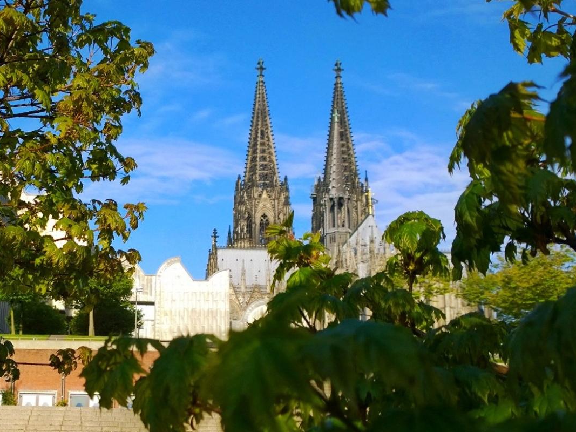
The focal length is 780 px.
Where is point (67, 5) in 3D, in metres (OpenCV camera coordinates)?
(-2.92, -2.78, 10.32)

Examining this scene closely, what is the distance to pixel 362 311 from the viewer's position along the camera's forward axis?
6.68m

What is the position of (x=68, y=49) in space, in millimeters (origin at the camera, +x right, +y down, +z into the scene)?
(-3040, -2296, 10786)

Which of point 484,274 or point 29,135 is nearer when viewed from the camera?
point 484,274

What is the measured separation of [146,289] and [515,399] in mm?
67556

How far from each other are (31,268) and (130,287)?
57.7 m

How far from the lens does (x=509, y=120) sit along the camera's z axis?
239 centimetres

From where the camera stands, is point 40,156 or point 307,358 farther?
point 40,156

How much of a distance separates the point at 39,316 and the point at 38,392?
91.3 ft

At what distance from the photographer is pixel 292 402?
2.27 meters

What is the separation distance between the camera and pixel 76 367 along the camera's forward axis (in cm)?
1163

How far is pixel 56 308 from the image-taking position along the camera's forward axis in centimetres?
6123

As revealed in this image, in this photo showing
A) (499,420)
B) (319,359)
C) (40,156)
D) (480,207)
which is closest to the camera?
(319,359)

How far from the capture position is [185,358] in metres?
2.14

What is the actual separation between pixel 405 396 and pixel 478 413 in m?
0.70

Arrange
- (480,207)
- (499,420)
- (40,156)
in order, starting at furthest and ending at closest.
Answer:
(40,156) → (480,207) → (499,420)

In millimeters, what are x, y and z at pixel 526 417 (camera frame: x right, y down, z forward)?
(666, 561, 2205)

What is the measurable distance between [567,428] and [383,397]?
165 cm

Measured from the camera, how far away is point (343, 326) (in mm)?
1938

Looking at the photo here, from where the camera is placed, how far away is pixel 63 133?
989 cm

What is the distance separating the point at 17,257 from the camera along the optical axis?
9545mm

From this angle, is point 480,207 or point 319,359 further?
point 480,207

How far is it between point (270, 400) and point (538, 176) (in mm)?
2779
